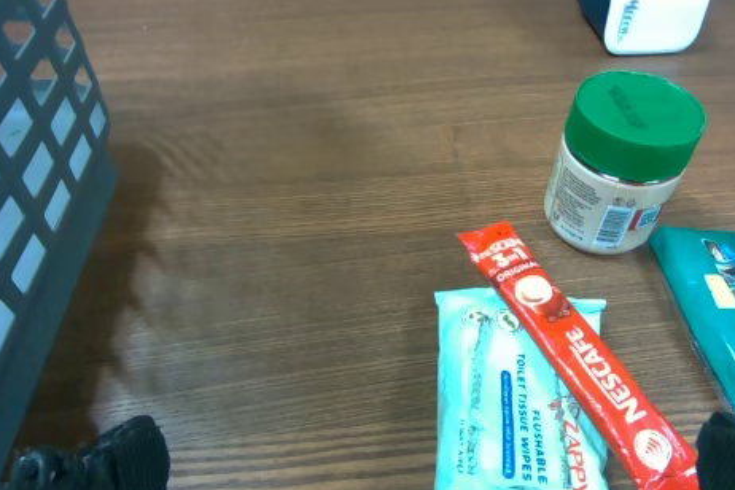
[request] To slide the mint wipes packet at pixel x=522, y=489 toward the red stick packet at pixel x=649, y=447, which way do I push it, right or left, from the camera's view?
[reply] right
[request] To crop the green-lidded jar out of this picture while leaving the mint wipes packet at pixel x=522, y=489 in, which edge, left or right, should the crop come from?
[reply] right
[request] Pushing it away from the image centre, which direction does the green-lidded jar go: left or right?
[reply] right
